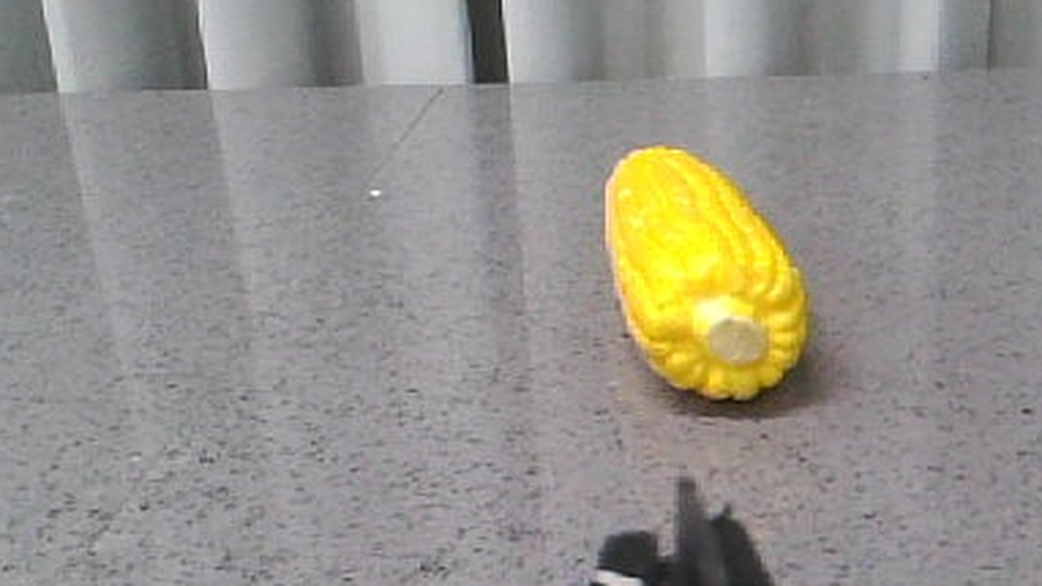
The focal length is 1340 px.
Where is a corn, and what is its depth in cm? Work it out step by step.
Position in the image: (705, 265)
Edges: (626, 320), (767, 227)
Apparent span = sqrt((767 - 626)**2 + (320 - 227)**2) = 169 px
True span ~ 5.0 cm
Depth = focal length * true span / apparent span = 1340 * 5.0 / 169 = 39.6 cm
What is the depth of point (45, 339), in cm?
43.8
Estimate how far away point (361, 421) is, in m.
0.378
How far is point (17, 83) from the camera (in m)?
0.789
